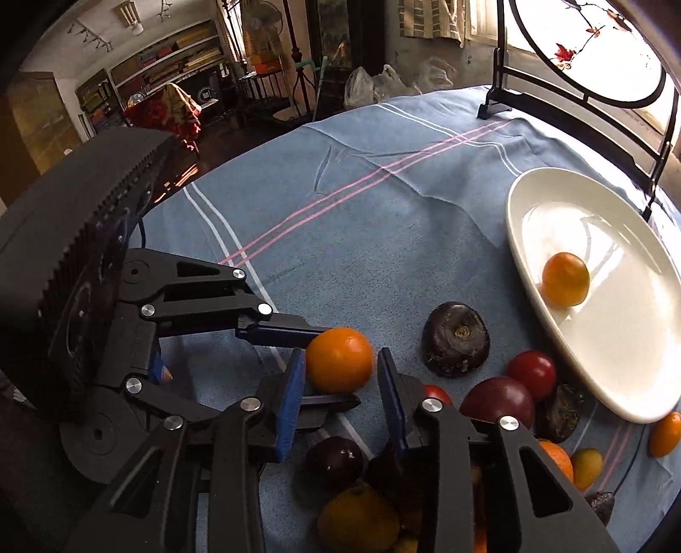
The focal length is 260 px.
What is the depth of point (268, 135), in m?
2.140
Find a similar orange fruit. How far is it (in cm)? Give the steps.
Location: (339, 357)
Edge pixels: (339, 327), (340, 392)
Size in pixels = √((340 − 339)² + (392 − 327)²) = 65 px
True size ≈ 3.3 cm
Depth = focal length × true size / size in pixels = 260 × 3.3 / 65 = 13.2 cm
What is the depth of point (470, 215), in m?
0.188
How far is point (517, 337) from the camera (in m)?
0.139
